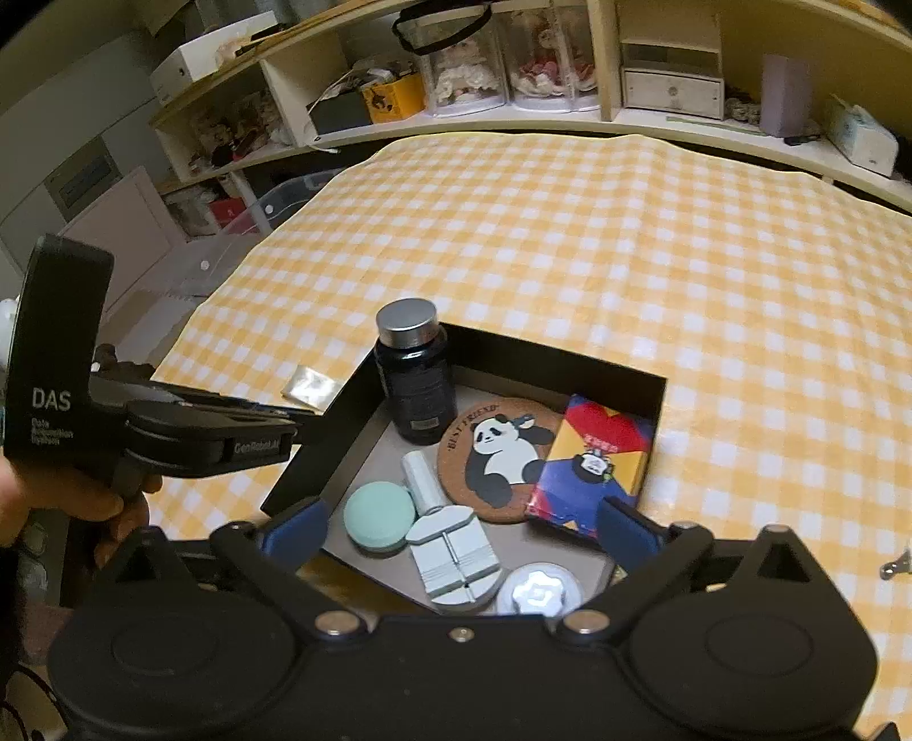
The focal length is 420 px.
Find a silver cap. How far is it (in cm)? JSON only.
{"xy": [408, 324], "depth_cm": 26.3}
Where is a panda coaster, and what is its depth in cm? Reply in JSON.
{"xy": [502, 456], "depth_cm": 29.7}
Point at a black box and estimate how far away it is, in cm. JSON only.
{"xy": [570, 355], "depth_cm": 26.8}
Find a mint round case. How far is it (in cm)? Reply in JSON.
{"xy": [378, 516], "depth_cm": 27.7}
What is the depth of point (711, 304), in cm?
33.8
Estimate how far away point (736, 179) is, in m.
0.421
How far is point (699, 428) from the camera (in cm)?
28.2
